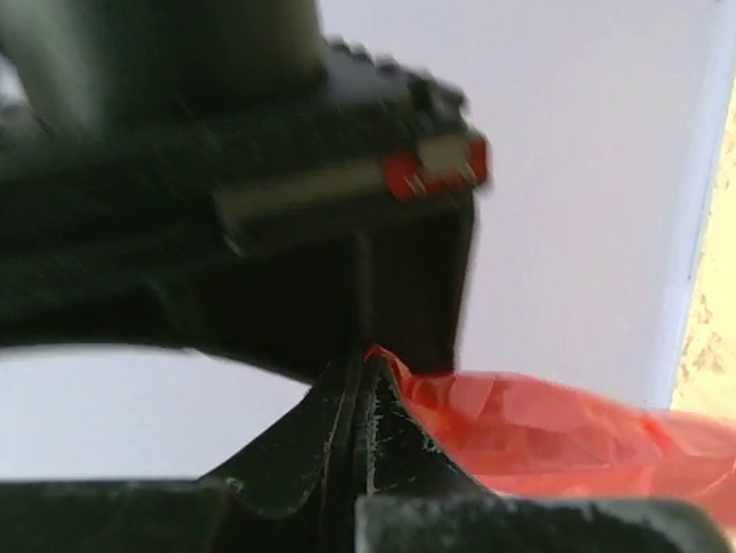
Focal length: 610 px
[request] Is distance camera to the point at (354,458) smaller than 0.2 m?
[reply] yes
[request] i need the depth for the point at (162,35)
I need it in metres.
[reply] 0.094 m
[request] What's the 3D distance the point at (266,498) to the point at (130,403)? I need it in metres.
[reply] 0.515 m
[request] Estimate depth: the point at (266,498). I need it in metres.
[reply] 0.068 m
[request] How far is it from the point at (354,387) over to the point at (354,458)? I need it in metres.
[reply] 0.032 m
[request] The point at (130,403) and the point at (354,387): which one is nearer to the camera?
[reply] the point at (354,387)
